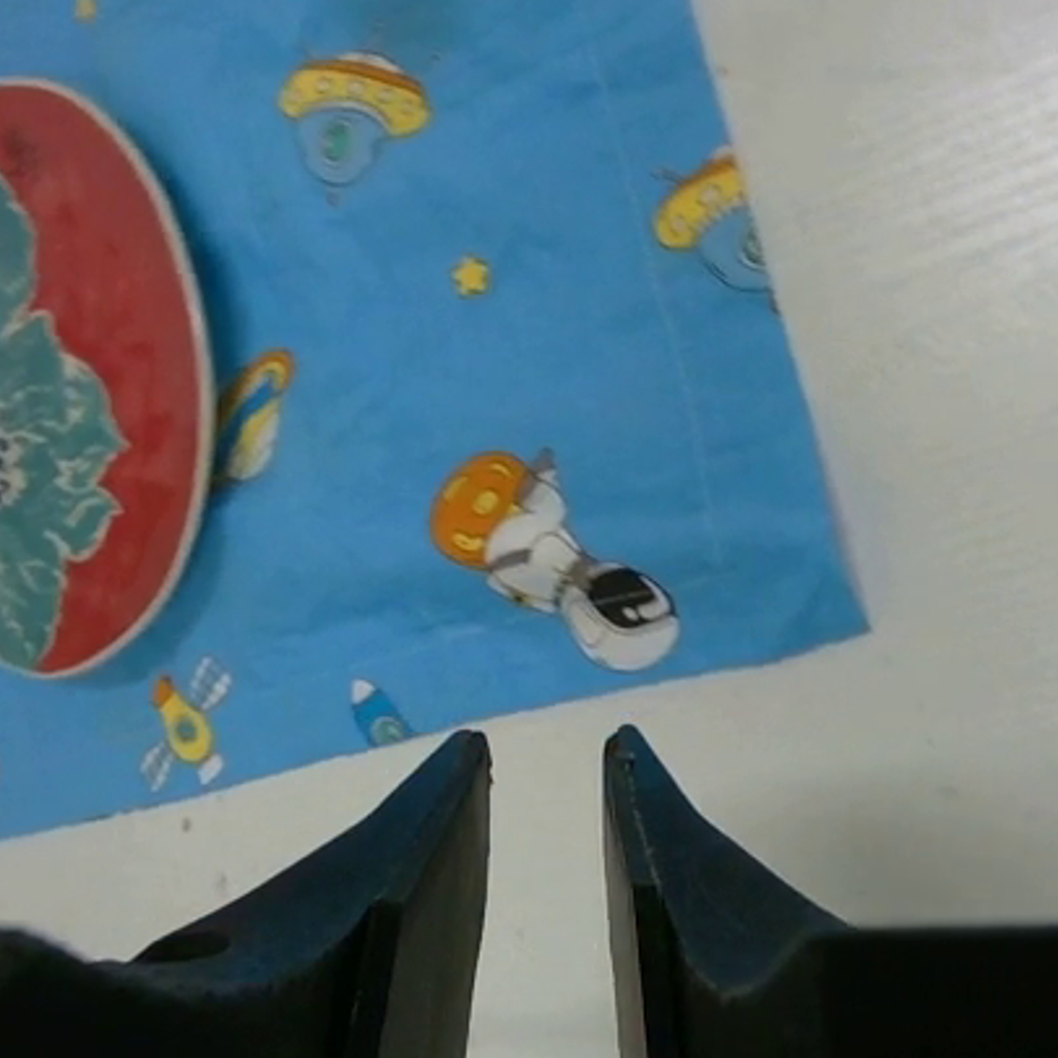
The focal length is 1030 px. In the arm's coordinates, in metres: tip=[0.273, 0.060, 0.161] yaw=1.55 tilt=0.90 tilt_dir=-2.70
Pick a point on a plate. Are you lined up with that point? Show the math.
Plate: at (35, 405)
Going straight down, the gripper lands at: (820, 641)
Gap right in the image ~ -0.305 m
Gap up in the image ~ 0.078 m
Image right, in the arm's axes = (cos(yaw), sin(yaw)) = (cos(1.55), sin(1.55)) = (0.021, 1.000)
Image up, in the arm's axes = (-sin(yaw), cos(yaw)) = (-1.000, 0.021)
Move = gap right * image right + gap up * image up = -0.305 * (0.021, 1.000) + 0.078 * (-1.000, 0.021) = (-0.084, -0.303) m
New position = tip + move = (0.273, 0.060) + (-0.084, -0.303) = (0.189, -0.243) m
Length of the move = sqrt((-0.084)**2 + (-0.303)**2) = 0.314 m
Lined up (within 0.02 m)? 0.314 >= 0.02, so no
